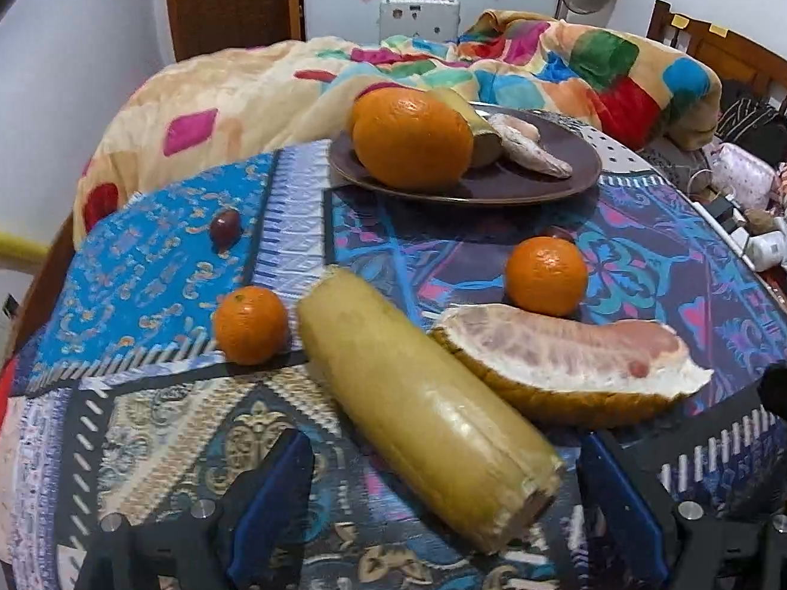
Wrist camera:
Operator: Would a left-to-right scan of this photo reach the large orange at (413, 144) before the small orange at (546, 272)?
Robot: yes
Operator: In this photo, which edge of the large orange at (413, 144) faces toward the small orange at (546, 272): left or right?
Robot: right
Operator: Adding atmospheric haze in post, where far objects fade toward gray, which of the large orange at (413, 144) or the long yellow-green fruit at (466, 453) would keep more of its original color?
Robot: the long yellow-green fruit
